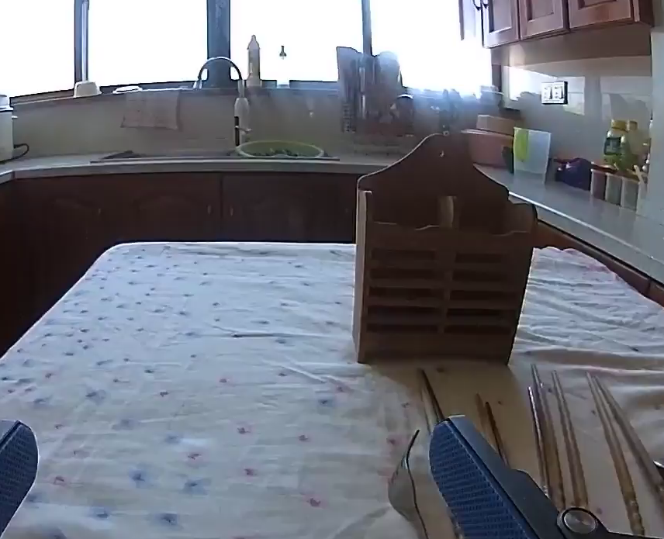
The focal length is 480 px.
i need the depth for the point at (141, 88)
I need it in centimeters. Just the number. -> 189.7
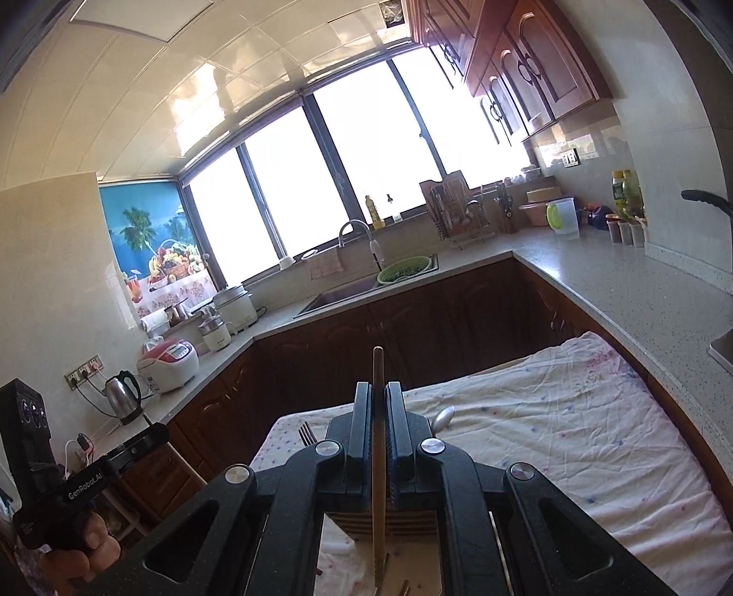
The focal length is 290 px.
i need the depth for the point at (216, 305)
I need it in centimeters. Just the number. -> 184.2
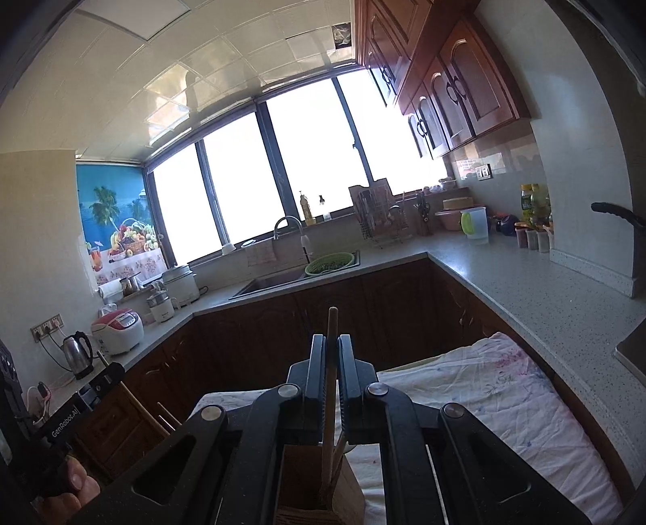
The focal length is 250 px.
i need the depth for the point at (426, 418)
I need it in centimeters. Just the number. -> 6.4
